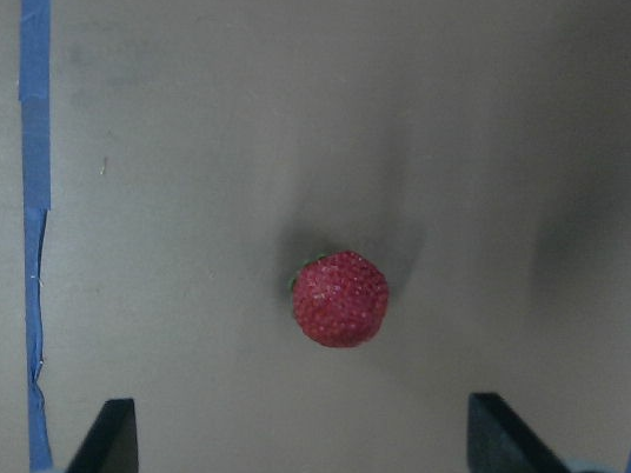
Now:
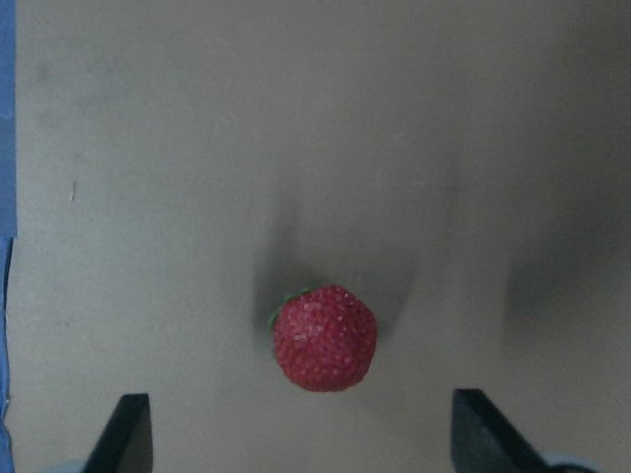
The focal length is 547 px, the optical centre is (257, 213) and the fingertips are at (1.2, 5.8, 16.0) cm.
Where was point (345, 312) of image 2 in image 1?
[360, 273]
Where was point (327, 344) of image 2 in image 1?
[345, 301]
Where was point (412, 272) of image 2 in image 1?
[420, 239]
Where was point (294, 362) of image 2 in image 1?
[313, 319]
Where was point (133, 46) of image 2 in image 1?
[161, 30]
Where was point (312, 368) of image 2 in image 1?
[330, 323]
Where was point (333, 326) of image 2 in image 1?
[350, 285]
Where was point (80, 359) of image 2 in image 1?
[110, 322]
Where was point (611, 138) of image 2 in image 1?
[608, 116]
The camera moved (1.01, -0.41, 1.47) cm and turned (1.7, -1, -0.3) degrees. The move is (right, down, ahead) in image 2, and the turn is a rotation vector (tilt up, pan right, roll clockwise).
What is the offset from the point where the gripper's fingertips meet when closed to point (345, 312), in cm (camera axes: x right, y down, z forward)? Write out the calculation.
Match in image 1: (360, 273)
Lens distortion: small
Without the rotation = (360, 273) rotated by (-1.7, 1, 0.3) degrees = (370, 290)
Parallax in x = 370 − 345 = 25 px
Pixels from centre = 370 − 257 = 113 px
Depth = (focal length × move right − pixels from centre × move ahead) ÷ parallax = (547 × 1.01 − 113 × 1.47) ÷ 25 = (552.47 − 166.11) ÷ 25 = 386.36 ÷ 25 = 15.5 cm
Right of the camera = (x − centre x) × depth ÷ focal length = (345 − 257) × 15.5 ÷ 547 = 2.5 cm
Down from the camera = (y − centre y) × depth ÷ focal length = (312 − 213) × 15.5 ÷ 547 = 2.8 cm
Offset = (right, down, depth) − fingertips = (2.5, 2.8, 15.5) − (1.2, 5.8, 16.0) = (1.3, -3.0, -0.5) cm
Between the fingers? no
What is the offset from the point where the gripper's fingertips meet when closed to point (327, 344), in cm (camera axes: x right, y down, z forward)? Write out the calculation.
Match in image 1: (345, 301)
Lens distortion: small
Without the rotation = (345, 301) rotated by (-1.7, 1, 0.3) degrees = (355, 319)
Parallax in x = 355 − 327 = 28 px
Pixels from centre = 355 − 257 = 98 px
Depth = (focal length × move right − pixels from centre × move ahead) ÷ parallax = (547 × 1.01 − 98 × 1.47) ÷ 28 = (552.47 − 144.06) ÷ 28 = 408.41 ÷ 28 = 14.6 cm
Right of the camera = (x − centre x) × depth ÷ focal length = (327 − 257) × 14.6 ÷ 547 = 1.9 cm
Down from the camera = (y − centre y) × depth ÷ focal length = (344 − 213) × 14.6 ÷ 547 = 3.5 cm
Offset = (right, down, depth) − fingertips = (1.9, 3.5, 14.6) − (1.2, 5.8, 16.0) = (0.7, -2.3, -1.4) cm
Between the fingers? no
